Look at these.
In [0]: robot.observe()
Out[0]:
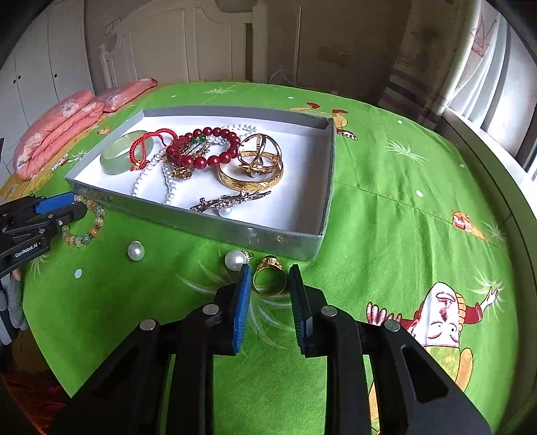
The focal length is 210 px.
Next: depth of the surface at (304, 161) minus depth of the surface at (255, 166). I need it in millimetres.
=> 27
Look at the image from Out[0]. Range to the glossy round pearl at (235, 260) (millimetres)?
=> 128
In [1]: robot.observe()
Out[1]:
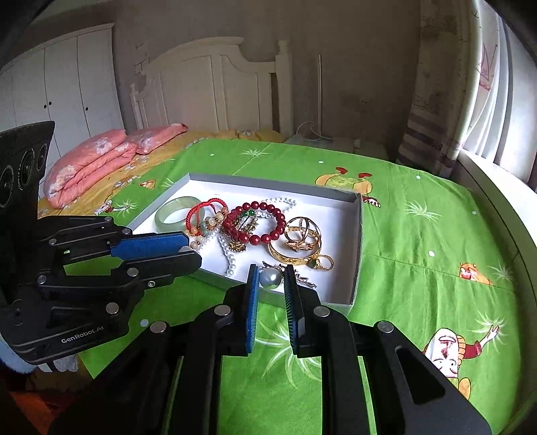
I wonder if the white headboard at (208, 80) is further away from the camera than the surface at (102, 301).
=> yes
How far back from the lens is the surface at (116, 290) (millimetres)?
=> 81
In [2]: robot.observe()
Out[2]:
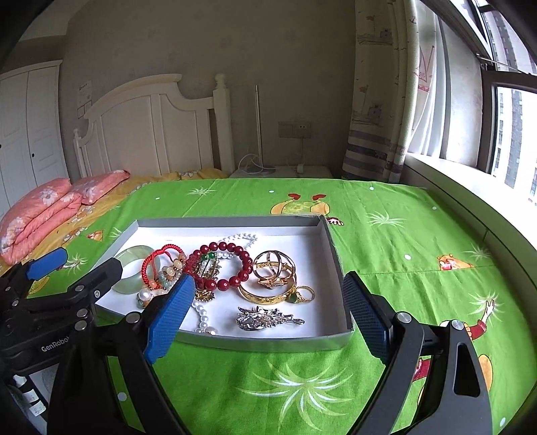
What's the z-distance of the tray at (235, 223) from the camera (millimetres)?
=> 283
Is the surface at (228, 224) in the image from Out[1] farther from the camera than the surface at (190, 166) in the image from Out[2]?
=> no
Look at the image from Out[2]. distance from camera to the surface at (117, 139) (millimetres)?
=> 1115
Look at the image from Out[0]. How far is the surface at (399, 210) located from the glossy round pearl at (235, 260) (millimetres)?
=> 154
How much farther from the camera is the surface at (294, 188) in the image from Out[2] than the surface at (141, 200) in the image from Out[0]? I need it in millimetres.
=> 306
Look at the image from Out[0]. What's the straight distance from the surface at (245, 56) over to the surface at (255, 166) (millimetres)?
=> 1081
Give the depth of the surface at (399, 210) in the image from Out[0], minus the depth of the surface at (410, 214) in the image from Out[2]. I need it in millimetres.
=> -150
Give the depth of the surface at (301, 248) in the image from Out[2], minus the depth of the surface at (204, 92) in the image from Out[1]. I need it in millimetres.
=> -883
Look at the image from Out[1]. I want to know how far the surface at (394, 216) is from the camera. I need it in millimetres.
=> 267
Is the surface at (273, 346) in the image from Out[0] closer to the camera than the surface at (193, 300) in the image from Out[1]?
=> yes
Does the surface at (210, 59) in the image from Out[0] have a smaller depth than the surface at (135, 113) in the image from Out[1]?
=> yes
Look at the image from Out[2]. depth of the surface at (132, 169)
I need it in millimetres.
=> 1221
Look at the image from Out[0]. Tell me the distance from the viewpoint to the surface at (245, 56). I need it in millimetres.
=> 842
